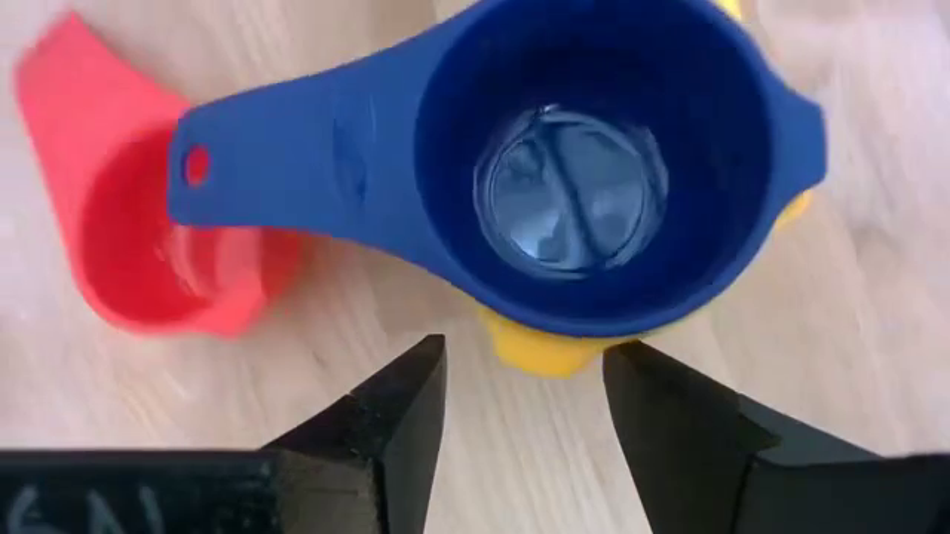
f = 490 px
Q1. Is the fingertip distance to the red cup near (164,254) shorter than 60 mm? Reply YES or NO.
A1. NO.

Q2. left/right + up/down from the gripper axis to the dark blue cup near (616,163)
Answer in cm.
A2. 2.4 cm right, 3.8 cm up.

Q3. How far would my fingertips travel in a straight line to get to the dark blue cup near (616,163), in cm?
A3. 5.2 cm.

